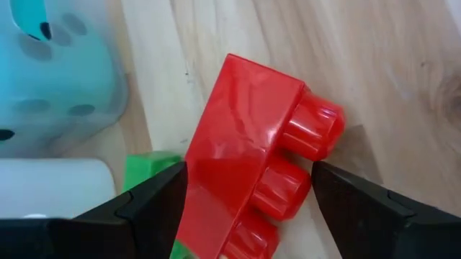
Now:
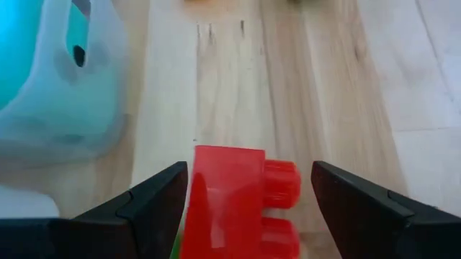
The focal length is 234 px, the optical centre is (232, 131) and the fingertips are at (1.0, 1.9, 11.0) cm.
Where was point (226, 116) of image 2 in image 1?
[209, 39]
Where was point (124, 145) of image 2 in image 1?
[134, 101]
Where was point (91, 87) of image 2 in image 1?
[73, 57]
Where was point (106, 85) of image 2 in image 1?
[93, 51]
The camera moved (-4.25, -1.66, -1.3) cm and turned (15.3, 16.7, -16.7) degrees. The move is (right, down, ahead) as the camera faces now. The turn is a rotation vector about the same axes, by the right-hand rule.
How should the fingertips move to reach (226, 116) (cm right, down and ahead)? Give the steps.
Match in image 1: (209, 39)
Lens distortion: small
With the camera's turn undone = (209, 39) rotated by (-15.3, -16.7, 16.7) degrees = (160, 90)
Shift in x = 160 - 226 = -66 px
Pixels from centre = 160 - 232 = -72 px
Depth = (focal length * move right - pixels from centre * move ahead) / shift = (234 * (-4.25) - (-72) * (-1.3)) / (-66) = (-994.5 - 93.6) / (-66) = -1088.1 / (-66) = 16.5 cm
Right of the camera = (x - centre x) * depth / focal length = (226 - 232) * 16.5 / 234 = -0.4 cm
Down from the camera = (y - centre y) * depth / focal length = (116 - 131) * 16.5 / 234 = -1.1 cm
Offset = (right, down, depth) - fingertips = (-0.4, -1.1, 16.5) - (1.0, 1.9, 11.0) = (-1.4, -3.0, 5.5) cm
Is that point where the fingertips would close? no
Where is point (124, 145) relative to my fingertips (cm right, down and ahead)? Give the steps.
Match in image 1: (134, 101)
Lens distortion: small
With the camera's turn undone = (134, 101) rotated by (-15.3, -16.7, 16.7) degrees = (50, 121)
Shift in x = 50 - 124 = -74 px
Pixels from centre = 50 - 232 = -182 px
Depth = (focal length * move right - pixels from centre * move ahead) / shift = (234 * (-4.25) - (-182) * (-1.3)) / (-74) = (-994.5 - 236.6) / (-74) = -1231.1 / (-74) = 16.6 cm
Right of the camera = (x - centre x) * depth / focal length = (124 - 232) * 16.6 / 234 = -7.7 cm
Down from the camera = (y - centre y) * depth / focal length = (145 - 131) * 16.6 / 234 = 1.0 cm
Offset = (right, down, depth) - fingertips = (-7.7, 1.0, 16.6) - (1.0, 1.9, 11.0) = (-8.7, -0.9, 5.6) cm
Is that point where the fingertips would close? no
